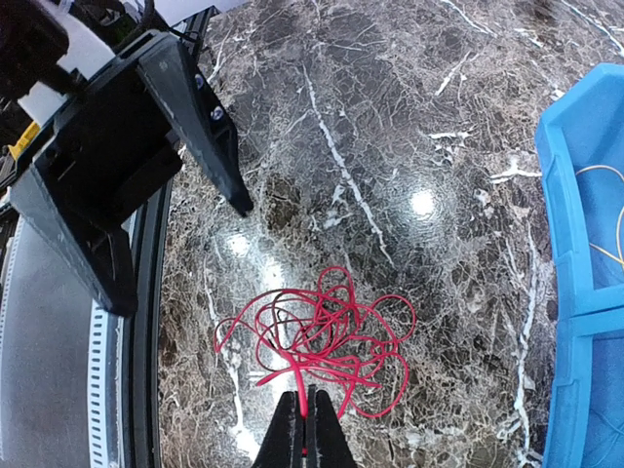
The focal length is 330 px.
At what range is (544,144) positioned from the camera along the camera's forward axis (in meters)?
0.20

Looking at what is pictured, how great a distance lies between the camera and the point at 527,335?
20.5cm

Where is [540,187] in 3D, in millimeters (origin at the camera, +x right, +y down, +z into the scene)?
(206, -41, 238)

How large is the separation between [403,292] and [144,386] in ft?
0.91

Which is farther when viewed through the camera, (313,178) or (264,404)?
(313,178)

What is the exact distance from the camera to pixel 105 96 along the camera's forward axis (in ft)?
0.39

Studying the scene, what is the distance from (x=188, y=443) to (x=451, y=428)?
0.23 meters

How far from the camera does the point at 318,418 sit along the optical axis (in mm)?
75

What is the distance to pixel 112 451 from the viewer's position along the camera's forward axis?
28.4cm

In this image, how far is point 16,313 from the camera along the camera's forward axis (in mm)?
447

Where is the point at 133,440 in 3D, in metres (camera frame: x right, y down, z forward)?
(-0.185, 0.224, 0.285)

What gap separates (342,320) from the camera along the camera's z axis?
0.26 m

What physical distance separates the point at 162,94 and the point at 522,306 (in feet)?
0.88

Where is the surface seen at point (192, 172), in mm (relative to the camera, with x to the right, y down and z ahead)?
(-133, -76, 385)

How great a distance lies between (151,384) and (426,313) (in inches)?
10.93

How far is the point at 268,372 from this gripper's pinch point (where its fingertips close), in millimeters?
187

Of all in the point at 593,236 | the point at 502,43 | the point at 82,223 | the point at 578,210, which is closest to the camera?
the point at 82,223

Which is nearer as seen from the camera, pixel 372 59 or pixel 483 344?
pixel 483 344

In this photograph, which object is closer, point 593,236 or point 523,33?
point 593,236

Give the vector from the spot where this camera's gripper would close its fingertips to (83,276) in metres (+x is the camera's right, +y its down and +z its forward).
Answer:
(-0.076, -0.038, 0.005)

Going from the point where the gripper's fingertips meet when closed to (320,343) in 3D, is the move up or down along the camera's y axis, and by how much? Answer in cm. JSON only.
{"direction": "down", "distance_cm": 3.6}

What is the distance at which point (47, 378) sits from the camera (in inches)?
14.19

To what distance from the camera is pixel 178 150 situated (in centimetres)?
41.0

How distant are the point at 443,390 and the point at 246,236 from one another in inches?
8.82

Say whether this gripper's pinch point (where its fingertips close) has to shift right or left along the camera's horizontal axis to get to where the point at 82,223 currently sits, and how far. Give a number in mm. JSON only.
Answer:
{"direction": "left", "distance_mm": 89}

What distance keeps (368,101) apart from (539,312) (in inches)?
10.27

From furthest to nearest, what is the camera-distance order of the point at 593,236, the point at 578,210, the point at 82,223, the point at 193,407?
1. the point at 193,407
2. the point at 593,236
3. the point at 578,210
4. the point at 82,223
